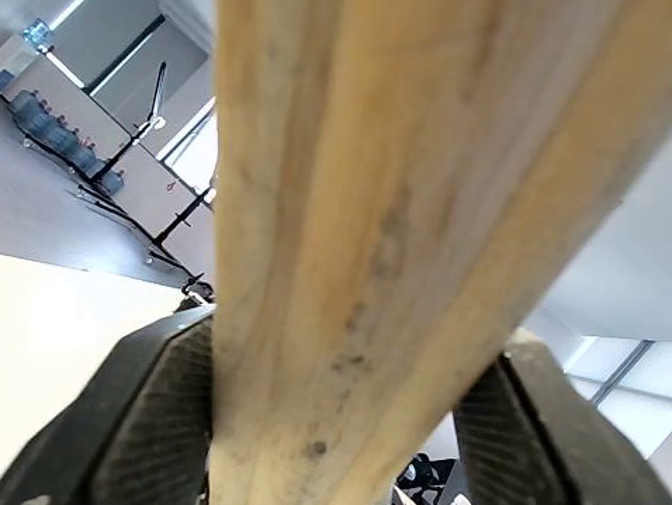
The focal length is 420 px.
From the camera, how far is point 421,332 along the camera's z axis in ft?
0.20

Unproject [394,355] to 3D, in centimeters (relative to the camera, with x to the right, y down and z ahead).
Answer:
(0.9, 1.5, 6.2)

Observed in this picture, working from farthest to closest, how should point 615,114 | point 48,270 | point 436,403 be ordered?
point 48,270 → point 436,403 → point 615,114

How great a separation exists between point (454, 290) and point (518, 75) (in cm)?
2.6

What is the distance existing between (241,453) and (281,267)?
4.8 cm

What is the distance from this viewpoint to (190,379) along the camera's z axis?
7.1 cm

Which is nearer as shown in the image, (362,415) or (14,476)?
(14,476)

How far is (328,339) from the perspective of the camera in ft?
0.21

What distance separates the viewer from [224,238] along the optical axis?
0.06 meters

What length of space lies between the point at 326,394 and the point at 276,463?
26mm

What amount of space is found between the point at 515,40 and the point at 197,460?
0.259 feet

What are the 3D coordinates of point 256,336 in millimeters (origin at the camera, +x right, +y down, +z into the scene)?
(-13, 14, 67)

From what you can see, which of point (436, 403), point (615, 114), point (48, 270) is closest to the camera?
point (615, 114)

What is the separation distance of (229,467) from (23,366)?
0.54m

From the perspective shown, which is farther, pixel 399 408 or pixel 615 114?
pixel 399 408

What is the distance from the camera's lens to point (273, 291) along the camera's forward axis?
0.06 m

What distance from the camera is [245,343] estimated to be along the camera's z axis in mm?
69

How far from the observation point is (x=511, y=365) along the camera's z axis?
0.215 feet

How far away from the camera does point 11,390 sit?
0.45 metres

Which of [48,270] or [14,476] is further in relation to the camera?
[48,270]

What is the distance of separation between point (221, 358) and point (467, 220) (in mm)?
47

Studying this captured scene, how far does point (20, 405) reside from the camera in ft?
1.44

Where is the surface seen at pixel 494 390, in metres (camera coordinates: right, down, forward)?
(0.025, 0.022, 0.065)
